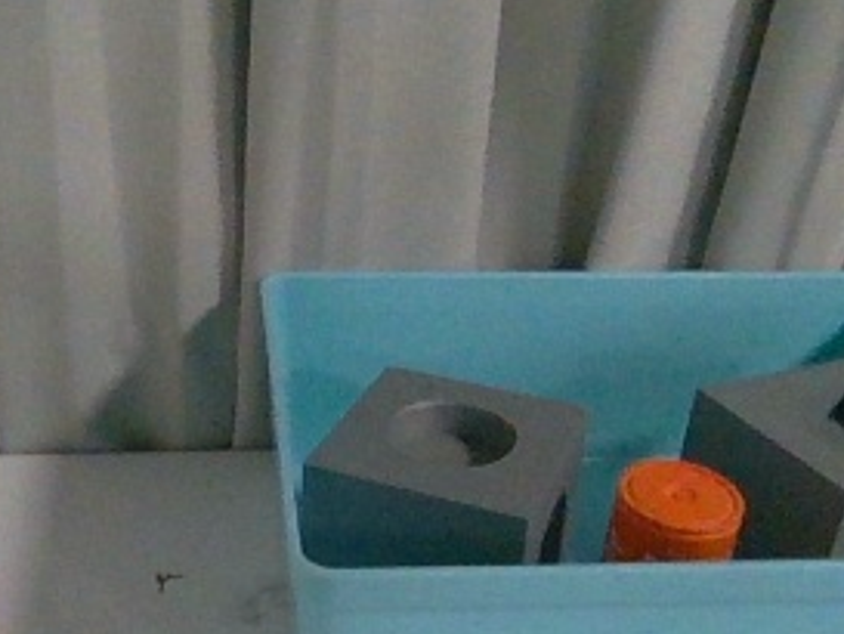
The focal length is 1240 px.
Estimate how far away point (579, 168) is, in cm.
58.0
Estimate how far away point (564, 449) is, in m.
0.47
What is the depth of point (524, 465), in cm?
45.9
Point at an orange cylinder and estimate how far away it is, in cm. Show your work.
Pixel: (678, 511)
Edges: (613, 510), (743, 510)
Span in the image = 743 - 613 = 130 px
True span ≈ 4.6 cm
Distance from the camera = focal length × true span / span in the image = 1240 × 4.6 / 130 = 43.9 cm
